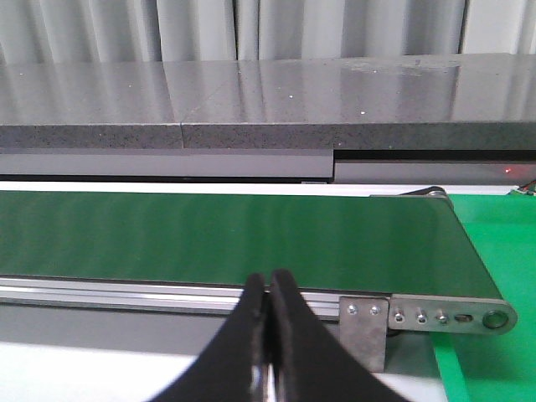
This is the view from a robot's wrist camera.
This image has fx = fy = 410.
Robot: what's my move to the bracket at (435, 316) in my own frame, on all axes in inches? Tell me briefly.
Roughly 4.4 inches right, 4.2 inches down and 5.4 inches forward.

